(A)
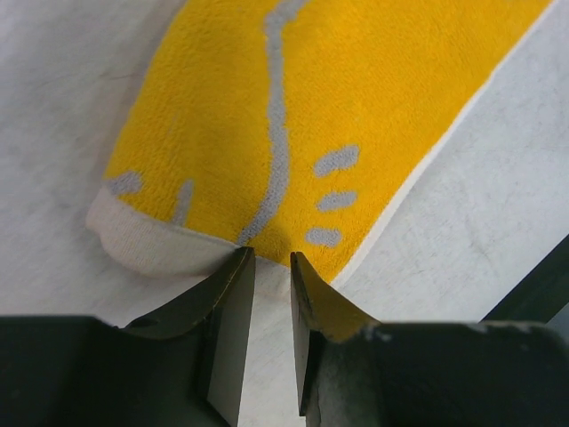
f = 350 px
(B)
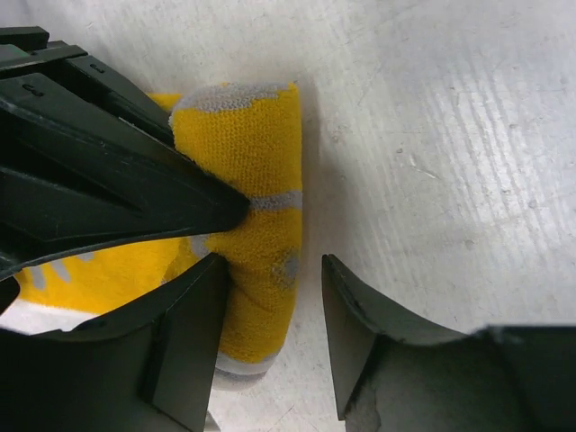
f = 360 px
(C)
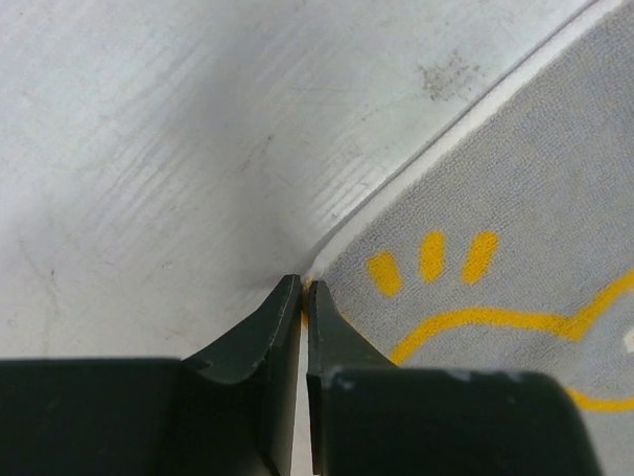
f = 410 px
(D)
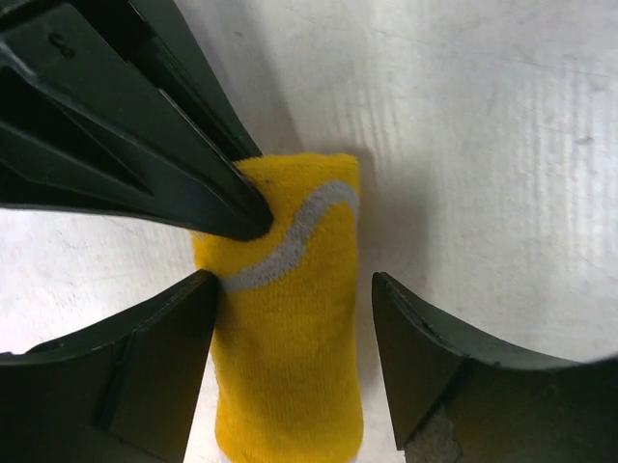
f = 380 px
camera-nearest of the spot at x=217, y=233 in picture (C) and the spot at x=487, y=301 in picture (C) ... the spot at x=217, y=233 in picture (C)
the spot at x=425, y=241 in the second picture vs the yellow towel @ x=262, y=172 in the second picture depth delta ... 2.7 centimeters
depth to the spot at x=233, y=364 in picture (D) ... 14.0 centimeters
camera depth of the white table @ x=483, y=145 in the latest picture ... 13.8 centimeters
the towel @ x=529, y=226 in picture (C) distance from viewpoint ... 15.1 centimeters
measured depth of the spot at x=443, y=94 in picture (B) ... 13.8 centimeters
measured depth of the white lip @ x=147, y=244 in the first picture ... 12.6 centimeters
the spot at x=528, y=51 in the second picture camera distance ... 12.8 centimeters
